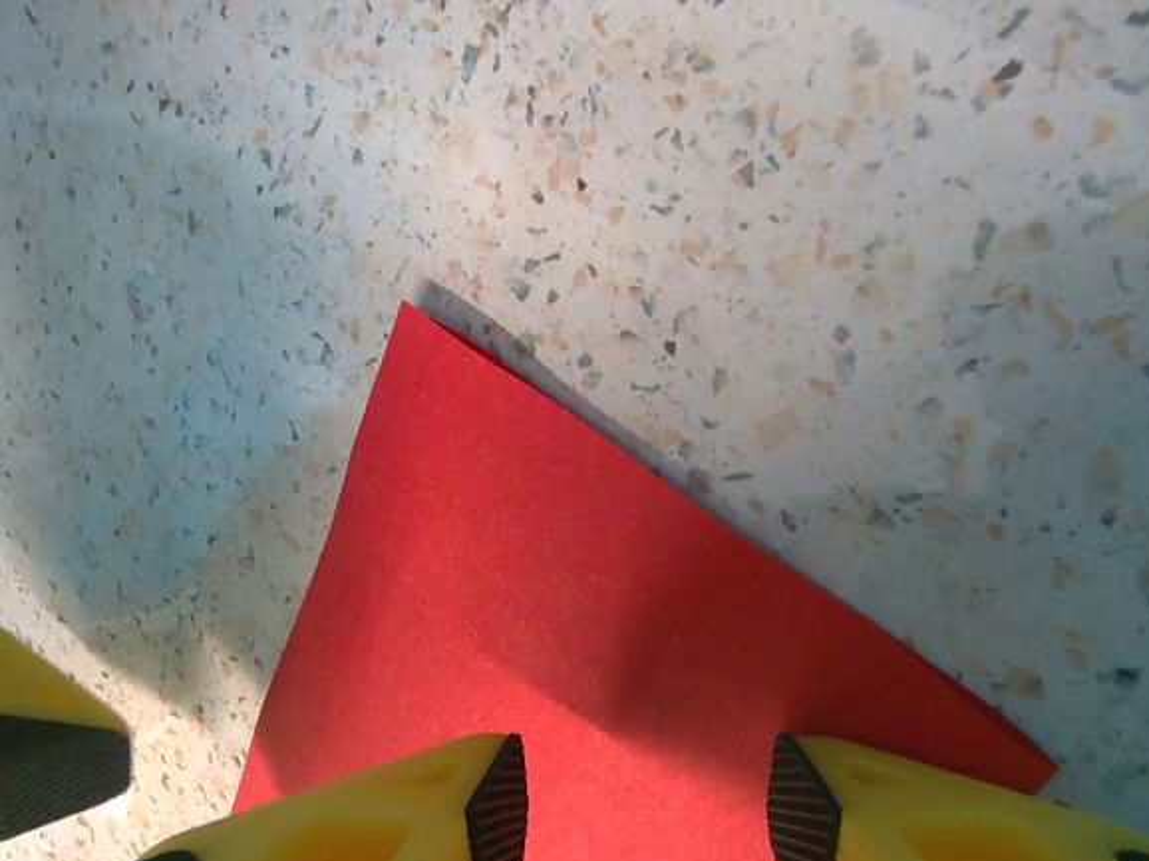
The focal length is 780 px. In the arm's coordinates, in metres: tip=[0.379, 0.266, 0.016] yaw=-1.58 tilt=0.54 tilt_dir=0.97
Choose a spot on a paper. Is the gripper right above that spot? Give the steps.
Paper: pixel (597, 597)
Spot straight below the gripper: (676, 746)
Error right in the image: about -0.011 m
Error up in the image: about 0.019 m
Image right, in the arm's axes = (cos(yaw), sin(yaw)) = (cos(-1.58), sin(-1.58)) = (-0.009, -1.000)
Image up, in the arm's axes = (-sin(yaw), cos(yaw)) = (1.000, -0.009)
Move = error right * image right + error up * image up = -0.011 * (-0.009, -1.000) + 0.019 * (1.000, -0.009) = (0.019, 0.011) m
New position = tip + move = (0.379, 0.266) + (0.019, 0.011) = (0.398, 0.277) m
Distance to move = sqrt(0.019^2 + 0.011^2) = 0.022 m
Lined up (within 0.02 m)? 0.022 >= 0.02, so no
